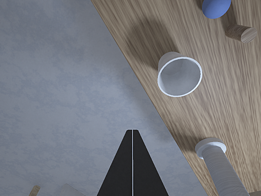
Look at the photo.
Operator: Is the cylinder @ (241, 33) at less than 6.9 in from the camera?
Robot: No.
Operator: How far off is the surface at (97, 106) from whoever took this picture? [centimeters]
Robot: 125.5 cm.
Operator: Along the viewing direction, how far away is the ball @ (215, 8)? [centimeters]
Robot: 23.5 cm.
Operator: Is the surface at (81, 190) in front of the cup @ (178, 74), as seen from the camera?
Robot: No.
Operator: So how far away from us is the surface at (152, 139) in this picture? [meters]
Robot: 1.471 m.
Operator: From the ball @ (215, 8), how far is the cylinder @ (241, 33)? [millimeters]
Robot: 63 mm.
